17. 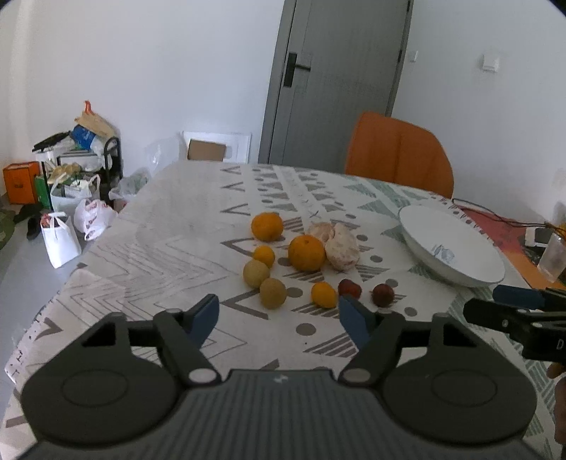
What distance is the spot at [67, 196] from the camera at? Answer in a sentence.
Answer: The distance between the lens and the spot at [67, 196] is 47.2in.
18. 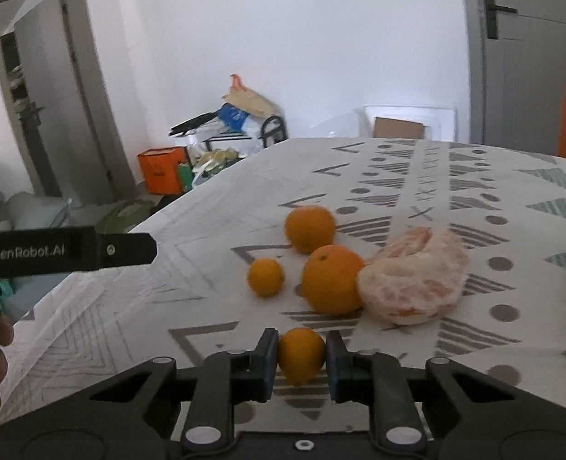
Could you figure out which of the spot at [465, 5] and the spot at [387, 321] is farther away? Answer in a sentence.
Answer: Given the spot at [465, 5] and the spot at [387, 321], the farther one from the lens is the spot at [465, 5].
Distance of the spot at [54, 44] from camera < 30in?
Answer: no
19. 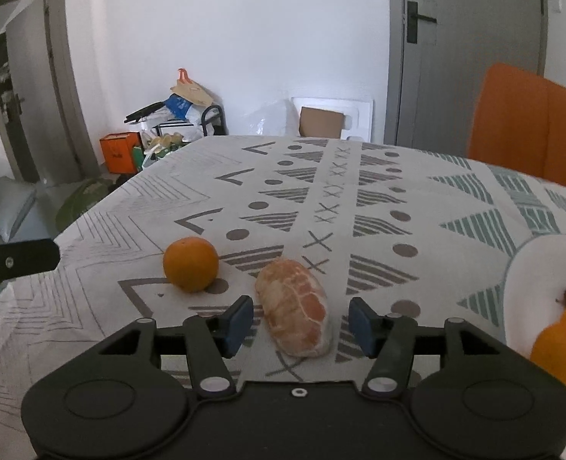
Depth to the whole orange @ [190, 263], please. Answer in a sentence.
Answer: The whole orange @ [190, 263] is at a depth of 6.8in.
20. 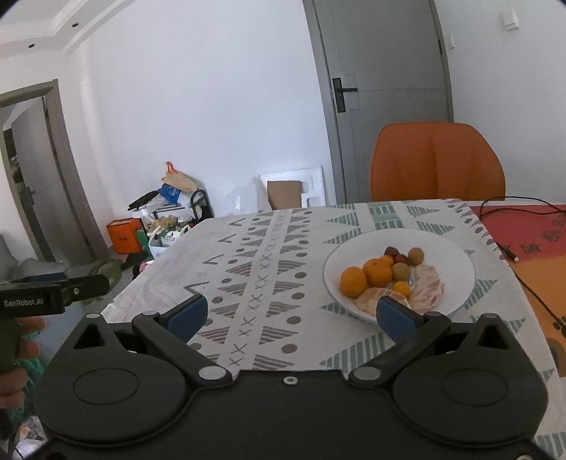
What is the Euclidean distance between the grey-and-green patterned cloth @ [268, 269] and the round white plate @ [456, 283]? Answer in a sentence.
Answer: The real-world distance between the grey-and-green patterned cloth @ [268, 269] and the round white plate @ [456, 283] is approximately 11.3in.
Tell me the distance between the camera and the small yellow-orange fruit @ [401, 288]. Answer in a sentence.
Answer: In camera coordinates, the small yellow-orange fruit @ [401, 288] has a depth of 11.9in.
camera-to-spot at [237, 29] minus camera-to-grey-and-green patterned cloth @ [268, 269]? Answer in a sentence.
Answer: The distance from the camera to the spot at [237, 29] exceeds that to the grey-and-green patterned cloth @ [268, 269] by 37.1in.
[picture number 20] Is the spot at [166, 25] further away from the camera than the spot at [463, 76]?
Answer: yes
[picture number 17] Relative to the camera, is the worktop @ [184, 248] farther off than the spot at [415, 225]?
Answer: no
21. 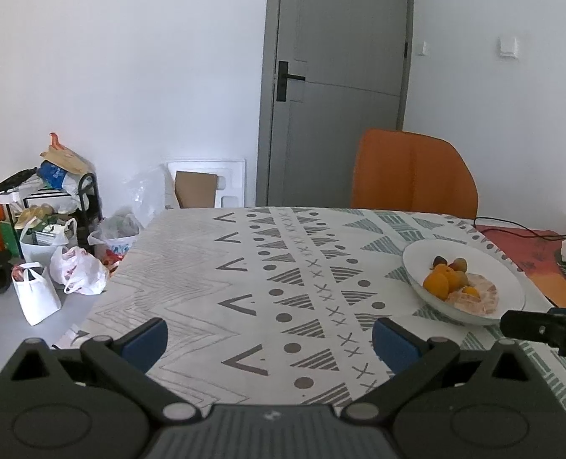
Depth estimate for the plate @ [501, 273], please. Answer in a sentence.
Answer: The plate @ [501, 273] sits 16.1in from the camera.
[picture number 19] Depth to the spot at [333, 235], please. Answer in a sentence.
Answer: Measured from the camera, the spot at [333, 235] is 8.2in away.
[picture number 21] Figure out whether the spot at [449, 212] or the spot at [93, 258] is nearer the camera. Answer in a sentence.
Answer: Of the spot at [93, 258] and the spot at [449, 212], nearest the camera position is the spot at [449, 212].
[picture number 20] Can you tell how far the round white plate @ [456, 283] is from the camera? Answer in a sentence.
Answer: From where the picture was taken, the round white plate @ [456, 283] is about 11.2in away.
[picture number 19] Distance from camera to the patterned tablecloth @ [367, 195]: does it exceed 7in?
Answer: yes
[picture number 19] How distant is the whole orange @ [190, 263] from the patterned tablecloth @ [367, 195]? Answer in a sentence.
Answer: Measured point to point, the patterned tablecloth @ [367, 195] and the whole orange @ [190, 263] are 6.6in apart.
